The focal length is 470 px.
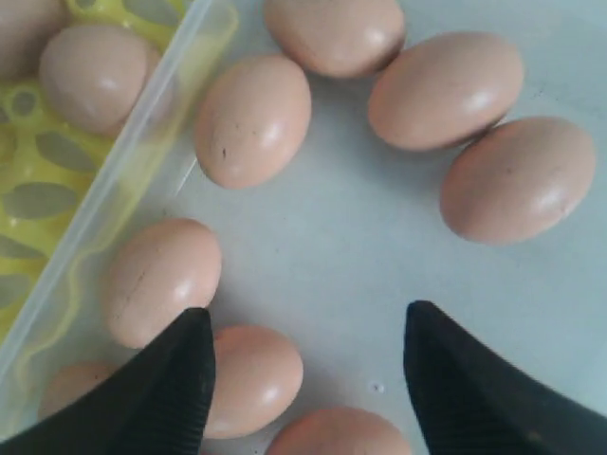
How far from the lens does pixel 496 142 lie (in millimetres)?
169

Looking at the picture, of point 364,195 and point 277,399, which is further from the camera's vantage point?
point 364,195

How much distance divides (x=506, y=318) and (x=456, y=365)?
14.0 cm

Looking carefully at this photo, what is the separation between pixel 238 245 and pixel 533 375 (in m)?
0.143

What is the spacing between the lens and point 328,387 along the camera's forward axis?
21.6cm

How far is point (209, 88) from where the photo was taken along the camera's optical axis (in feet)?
0.637

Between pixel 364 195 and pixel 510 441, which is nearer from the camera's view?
pixel 510 441

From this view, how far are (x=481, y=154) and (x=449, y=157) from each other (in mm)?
38

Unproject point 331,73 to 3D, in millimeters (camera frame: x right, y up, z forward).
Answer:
(11, 51, 178)

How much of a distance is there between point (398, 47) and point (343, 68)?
0.078 feet

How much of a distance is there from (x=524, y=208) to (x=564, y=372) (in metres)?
0.092

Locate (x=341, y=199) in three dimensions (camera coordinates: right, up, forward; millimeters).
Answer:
(18, 4, 215)

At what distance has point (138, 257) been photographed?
179 millimetres

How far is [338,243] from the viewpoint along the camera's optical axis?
215 millimetres

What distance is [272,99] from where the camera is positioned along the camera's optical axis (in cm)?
17.1

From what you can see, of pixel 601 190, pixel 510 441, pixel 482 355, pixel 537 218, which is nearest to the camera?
pixel 510 441

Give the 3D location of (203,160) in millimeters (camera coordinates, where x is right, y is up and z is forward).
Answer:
(-38, 18, 178)

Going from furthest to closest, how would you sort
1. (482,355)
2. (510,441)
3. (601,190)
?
(601,190) > (482,355) > (510,441)

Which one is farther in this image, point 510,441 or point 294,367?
point 294,367

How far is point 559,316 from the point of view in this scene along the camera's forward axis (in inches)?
8.12

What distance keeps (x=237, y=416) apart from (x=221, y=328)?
0.085 m

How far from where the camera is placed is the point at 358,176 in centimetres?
21.4

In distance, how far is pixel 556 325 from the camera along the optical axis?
20.6cm
